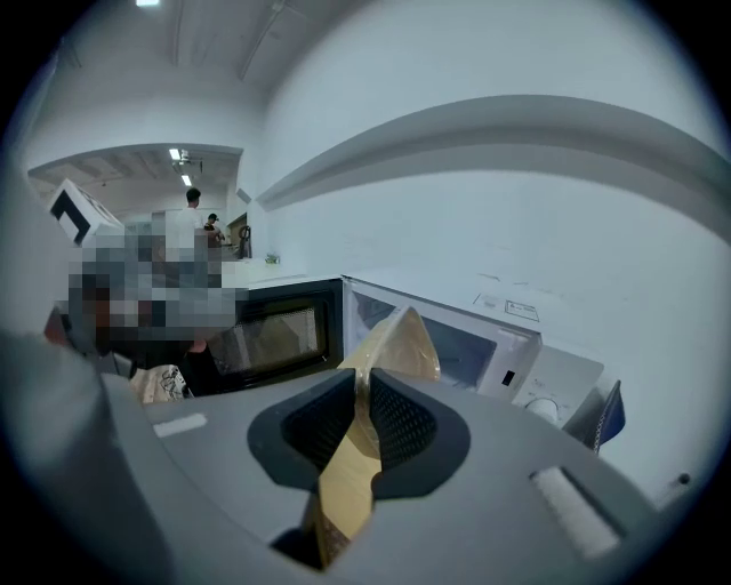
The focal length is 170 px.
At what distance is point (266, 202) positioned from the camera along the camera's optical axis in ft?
6.435

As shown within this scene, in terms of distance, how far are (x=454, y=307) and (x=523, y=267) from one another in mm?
413

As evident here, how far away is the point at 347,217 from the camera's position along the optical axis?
0.929 m

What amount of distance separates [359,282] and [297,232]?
1.294 metres

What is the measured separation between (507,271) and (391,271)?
0.372m

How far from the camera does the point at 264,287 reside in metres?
0.272

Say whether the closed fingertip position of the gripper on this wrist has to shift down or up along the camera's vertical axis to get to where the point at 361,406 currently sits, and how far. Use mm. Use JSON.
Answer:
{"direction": "down", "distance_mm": 28}

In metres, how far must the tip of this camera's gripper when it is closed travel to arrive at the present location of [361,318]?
0.356

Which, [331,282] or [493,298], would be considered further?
[331,282]

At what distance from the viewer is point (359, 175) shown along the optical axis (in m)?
0.823

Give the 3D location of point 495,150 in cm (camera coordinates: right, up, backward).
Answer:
(42.1, 44.9, -38.9)

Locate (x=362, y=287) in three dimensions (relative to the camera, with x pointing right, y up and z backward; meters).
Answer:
(-0.006, 0.002, -0.344)

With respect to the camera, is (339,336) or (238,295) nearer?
(238,295)

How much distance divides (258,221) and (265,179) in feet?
2.118

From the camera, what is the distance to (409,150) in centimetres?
60.4

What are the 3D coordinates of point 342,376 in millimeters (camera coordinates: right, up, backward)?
(-14, -54, -97)

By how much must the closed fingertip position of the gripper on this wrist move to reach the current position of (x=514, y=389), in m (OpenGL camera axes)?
(0.194, -0.074, -0.051)

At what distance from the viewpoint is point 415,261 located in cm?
67.6

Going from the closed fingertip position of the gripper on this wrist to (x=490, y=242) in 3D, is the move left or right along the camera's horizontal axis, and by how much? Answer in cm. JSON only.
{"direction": "right", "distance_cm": 40.6}

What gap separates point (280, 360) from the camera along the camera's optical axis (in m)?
0.336

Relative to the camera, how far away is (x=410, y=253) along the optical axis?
685mm

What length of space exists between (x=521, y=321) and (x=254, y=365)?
0.454 meters

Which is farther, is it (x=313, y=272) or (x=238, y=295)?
(x=313, y=272)

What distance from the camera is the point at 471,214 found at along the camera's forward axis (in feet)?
1.633

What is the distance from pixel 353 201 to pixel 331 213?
207mm

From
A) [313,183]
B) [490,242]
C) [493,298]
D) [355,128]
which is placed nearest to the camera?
[493,298]

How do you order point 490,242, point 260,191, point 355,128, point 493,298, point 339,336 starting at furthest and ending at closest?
point 260,191
point 355,128
point 490,242
point 339,336
point 493,298
